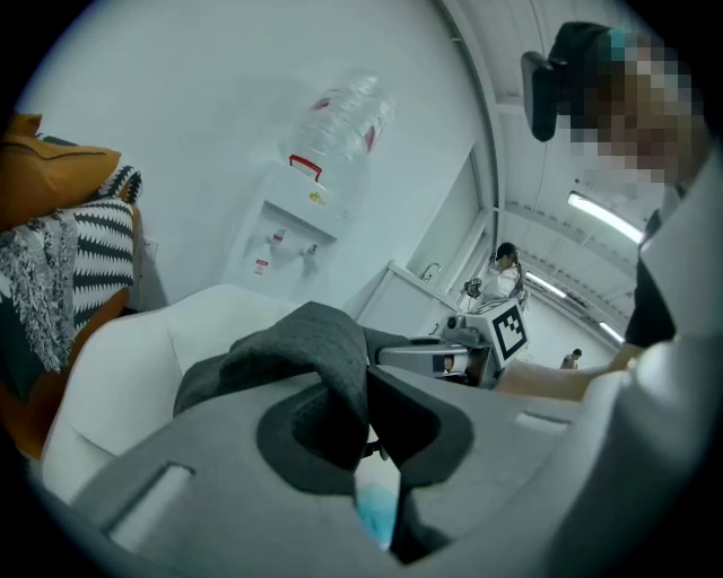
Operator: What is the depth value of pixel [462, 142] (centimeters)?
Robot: 116 centimeters
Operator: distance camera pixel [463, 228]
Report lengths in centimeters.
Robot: 239 centimeters
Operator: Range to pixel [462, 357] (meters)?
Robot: 0.16 meters
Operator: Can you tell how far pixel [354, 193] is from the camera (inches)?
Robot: 33 inches
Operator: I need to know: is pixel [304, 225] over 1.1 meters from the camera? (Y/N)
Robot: N
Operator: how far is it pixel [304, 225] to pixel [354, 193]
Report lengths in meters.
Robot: 0.52 meters
